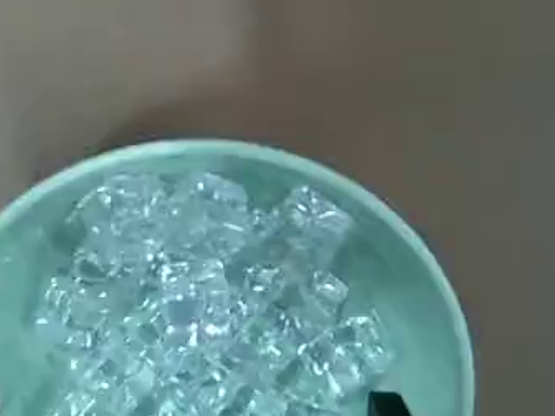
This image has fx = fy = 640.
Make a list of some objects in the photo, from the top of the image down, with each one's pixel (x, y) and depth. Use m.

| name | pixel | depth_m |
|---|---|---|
| clear ice cube | [210, 215] | 0.183 |
| clear ice cube | [311, 231] | 0.178 |
| clear ice cube | [263, 284] | 0.188 |
| clear ice cube | [329, 293] | 0.186 |
| clear ice cube | [195, 296] | 0.190 |
| clear ice cube | [362, 334] | 0.185 |
| clear ice cube | [344, 375] | 0.191 |
| clear ice cube | [299, 380] | 0.194 |
| clear ice cube | [119, 380] | 0.196 |

